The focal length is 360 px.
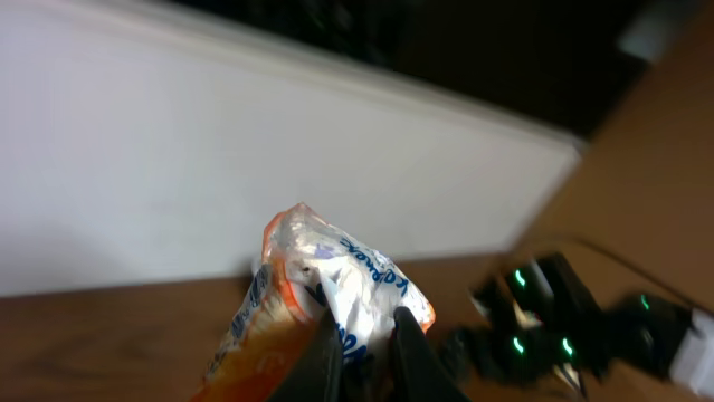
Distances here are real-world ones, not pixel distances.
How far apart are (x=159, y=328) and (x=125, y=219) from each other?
15.4 centimetres

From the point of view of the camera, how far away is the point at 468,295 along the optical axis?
33.43 inches

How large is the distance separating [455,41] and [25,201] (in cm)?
60.1

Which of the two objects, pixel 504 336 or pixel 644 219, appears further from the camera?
pixel 644 219

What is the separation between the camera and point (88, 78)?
1.133ft

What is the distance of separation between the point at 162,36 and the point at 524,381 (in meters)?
0.548

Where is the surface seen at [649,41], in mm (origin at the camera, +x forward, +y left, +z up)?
(809, -664, 361)

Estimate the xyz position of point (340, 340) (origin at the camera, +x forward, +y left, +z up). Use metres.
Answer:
(0.083, 0.004, -0.032)

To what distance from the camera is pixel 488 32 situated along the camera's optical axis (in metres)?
0.590

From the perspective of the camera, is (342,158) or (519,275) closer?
(519,275)

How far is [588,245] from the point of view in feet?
3.043

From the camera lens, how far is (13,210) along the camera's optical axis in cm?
38.8

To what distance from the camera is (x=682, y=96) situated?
0.784 metres

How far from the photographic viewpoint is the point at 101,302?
19.02 inches

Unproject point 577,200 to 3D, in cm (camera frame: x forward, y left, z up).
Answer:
(95.7, -58.7, 0.1)

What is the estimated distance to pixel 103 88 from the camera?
355 mm

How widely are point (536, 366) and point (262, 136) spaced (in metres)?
0.433

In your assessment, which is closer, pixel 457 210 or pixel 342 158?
pixel 342 158

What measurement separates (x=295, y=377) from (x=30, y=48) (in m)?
0.402

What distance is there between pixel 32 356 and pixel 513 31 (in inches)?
31.86

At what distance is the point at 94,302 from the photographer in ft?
1.574

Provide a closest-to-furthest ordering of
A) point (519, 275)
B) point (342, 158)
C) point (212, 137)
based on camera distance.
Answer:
1. point (519, 275)
2. point (212, 137)
3. point (342, 158)

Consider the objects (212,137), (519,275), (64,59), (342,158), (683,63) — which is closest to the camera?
(64,59)
